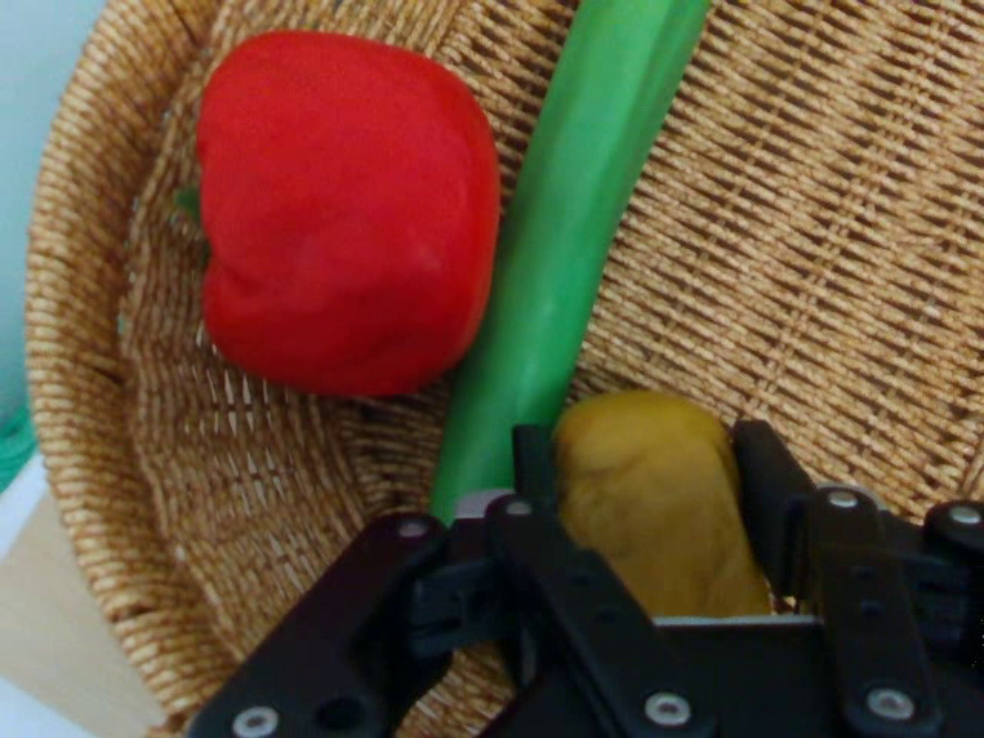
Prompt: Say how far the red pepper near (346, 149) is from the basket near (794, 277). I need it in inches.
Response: 5.0 inches.

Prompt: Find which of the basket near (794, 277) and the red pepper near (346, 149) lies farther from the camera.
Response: The basket.

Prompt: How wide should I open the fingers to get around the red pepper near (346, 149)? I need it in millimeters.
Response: 60 millimeters.

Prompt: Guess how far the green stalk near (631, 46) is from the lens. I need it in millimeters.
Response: 228 millimeters.

